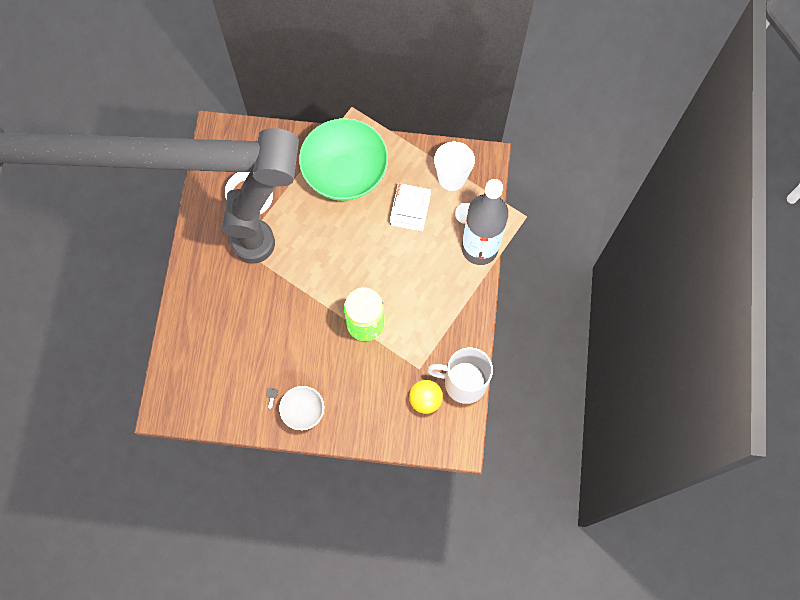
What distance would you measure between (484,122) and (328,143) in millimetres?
619

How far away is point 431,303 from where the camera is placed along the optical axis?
1.92 m

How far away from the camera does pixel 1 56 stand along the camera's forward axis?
114.53 inches

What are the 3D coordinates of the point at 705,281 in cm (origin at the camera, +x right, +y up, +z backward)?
(50.5, 3.1, -157.8)

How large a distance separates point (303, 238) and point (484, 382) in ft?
1.55

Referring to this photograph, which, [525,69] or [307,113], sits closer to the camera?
[307,113]

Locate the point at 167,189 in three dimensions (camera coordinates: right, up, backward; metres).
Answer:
(-0.677, 0.322, -2.779)

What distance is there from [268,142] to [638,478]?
3.219 ft

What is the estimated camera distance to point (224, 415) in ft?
6.07

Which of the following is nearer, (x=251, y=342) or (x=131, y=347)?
(x=251, y=342)

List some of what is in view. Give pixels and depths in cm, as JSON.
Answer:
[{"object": "bowl", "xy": [343, 159], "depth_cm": 201.0}, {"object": "box", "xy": [410, 207], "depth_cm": 194.8}]

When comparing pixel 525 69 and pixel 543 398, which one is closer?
pixel 543 398

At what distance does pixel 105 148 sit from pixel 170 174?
4.065 ft

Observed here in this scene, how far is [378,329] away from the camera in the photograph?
6.064 feet

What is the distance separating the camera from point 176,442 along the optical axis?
255.7cm

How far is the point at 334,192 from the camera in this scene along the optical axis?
1978mm

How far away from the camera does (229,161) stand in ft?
5.07

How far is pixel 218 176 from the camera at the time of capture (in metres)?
2.00
